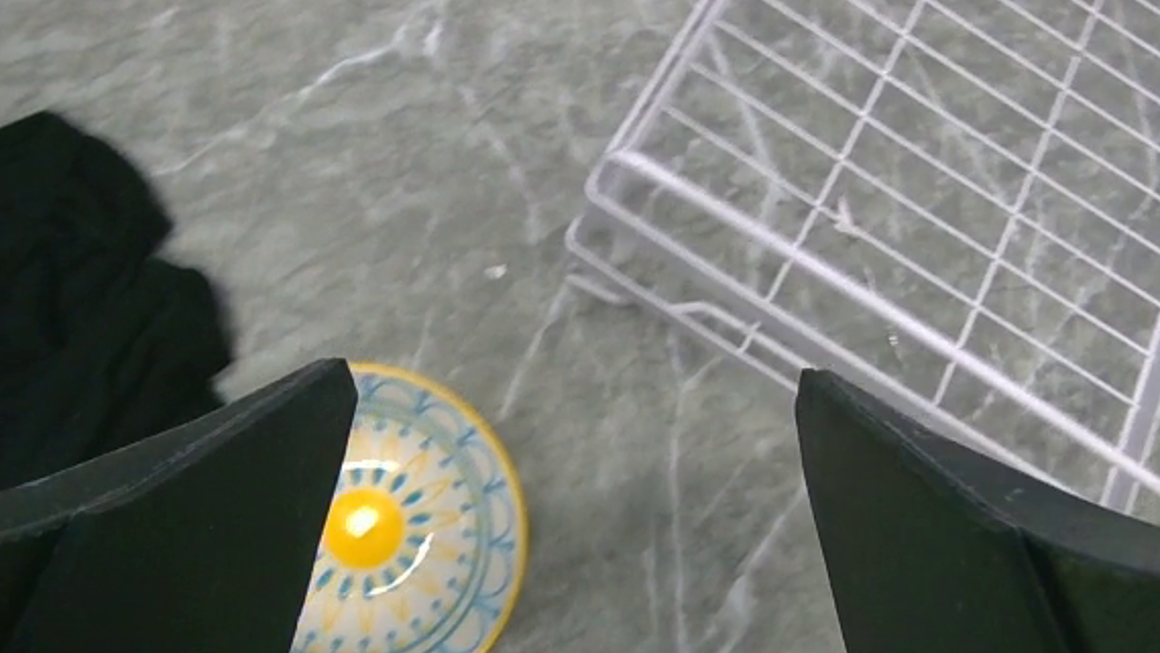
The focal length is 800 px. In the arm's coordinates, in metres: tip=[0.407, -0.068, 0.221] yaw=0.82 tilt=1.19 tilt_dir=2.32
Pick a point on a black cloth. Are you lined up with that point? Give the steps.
Black cloth: at (92, 344)
Where the gripper would land if it went straight down: (515, 454)
Offset right in the picture ≈ -0.158 m
Offset up in the picture ≈ 0.037 m
Picture right, in the arm's axes = (cos(yaw), sin(yaw)) = (cos(0.82), sin(0.82)) = (0.682, 0.731)
Picture up, in the arm's axes = (-sin(yaw), cos(yaw)) = (-0.731, 0.682)
Move = offset right × picture right + offset up × picture up = -0.158 × (0.682, 0.731) + 0.037 × (-0.731, 0.682) = (-0.135, -0.090) m
Target = tip + move = (0.407, -0.068) + (-0.135, -0.090) = (0.272, -0.158) m
Distance to move = √((-0.135)² + (-0.090)²) = 0.162 m
Lined up (within 0.02 m)? 0.162 ≥ 0.02, so no
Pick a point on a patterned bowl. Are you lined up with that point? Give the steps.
Patterned bowl: at (418, 568)
Where the gripper would land if it went straight down: (515, 454)
Offset right in the picture ≈ -0.033 m
Offset up in the picture ≈ -0.042 m
Picture right, in the arm's axes = (cos(yaw), sin(yaw)) = (cos(0.82), sin(0.82)) = (0.682, 0.731)
Picture up, in the arm's axes = (-sin(yaw), cos(yaw)) = (-0.731, 0.682)
Move = offset right × picture right + offset up × picture up = -0.033 × (0.682, 0.731) + (-0.042) × (-0.731, 0.682) = (0.008, -0.053) m
Target = tip + move = (0.407, -0.068) + (0.008, -0.053) = (0.415, -0.121) m
Distance to move = √(0.008² + (-0.053)²) = 0.054 m
Lined up (within 0.02 m)? 0.054 ≥ 0.02, so no
